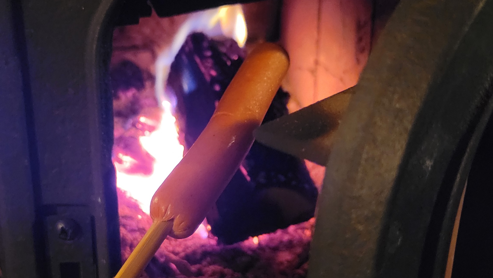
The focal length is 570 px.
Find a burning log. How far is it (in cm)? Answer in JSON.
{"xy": [262, 166], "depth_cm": 49.6}
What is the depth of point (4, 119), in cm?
35.1
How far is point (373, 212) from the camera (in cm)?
27.9
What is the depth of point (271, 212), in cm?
48.1
